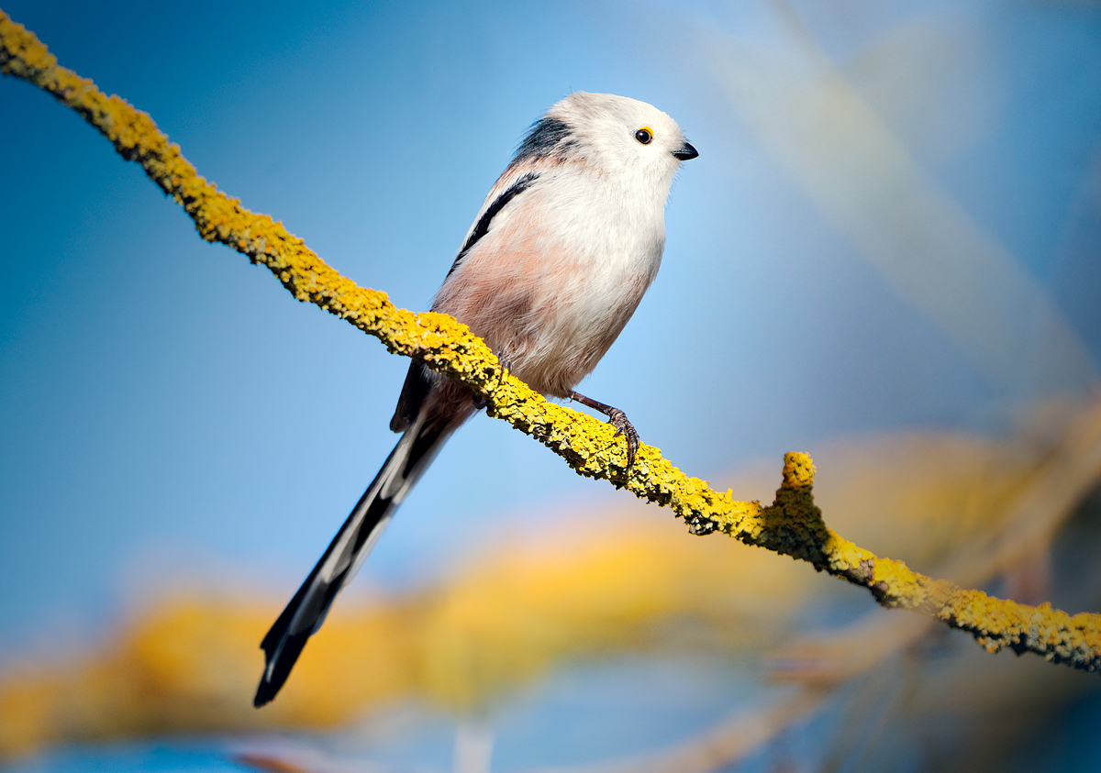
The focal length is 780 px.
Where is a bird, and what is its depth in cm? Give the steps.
Position in the image: (522, 307)
Edge pixels: (253, 703), (654, 109)
Apparent span = sqrt((654 - 253)^2 + (703 - 109)^2) = 717 px
Actual span: about 13.5 cm
Depth = focal length * actual span / apparent span = 780 * 13.5 / 717 = 14.7 cm
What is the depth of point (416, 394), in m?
0.15
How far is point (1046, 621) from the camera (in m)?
0.11
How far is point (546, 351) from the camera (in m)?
0.15
